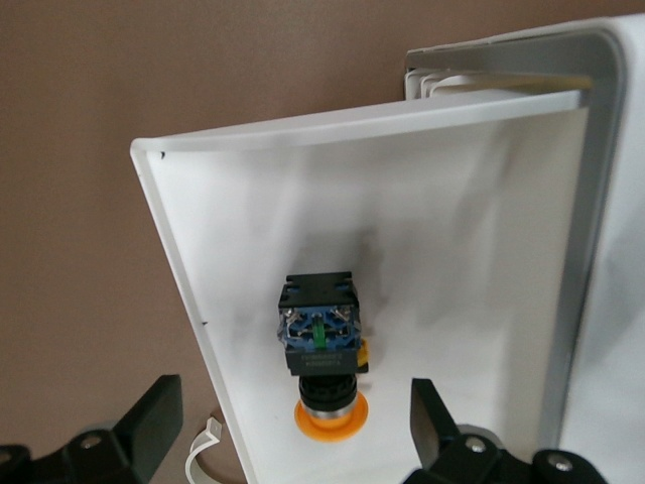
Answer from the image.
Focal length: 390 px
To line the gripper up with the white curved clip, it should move 143 millimeters to the left and 245 millimeters down.
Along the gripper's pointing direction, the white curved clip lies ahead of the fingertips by 337 millimeters.
